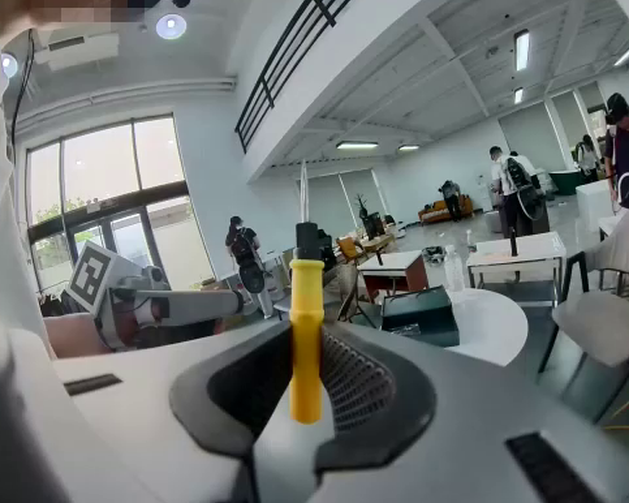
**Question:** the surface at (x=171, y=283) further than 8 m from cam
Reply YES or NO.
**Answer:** NO

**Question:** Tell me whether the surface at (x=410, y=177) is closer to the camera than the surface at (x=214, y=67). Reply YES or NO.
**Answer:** NO

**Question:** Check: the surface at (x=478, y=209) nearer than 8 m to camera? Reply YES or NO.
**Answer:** YES

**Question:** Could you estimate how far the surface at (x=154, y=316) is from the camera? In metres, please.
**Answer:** 0.16

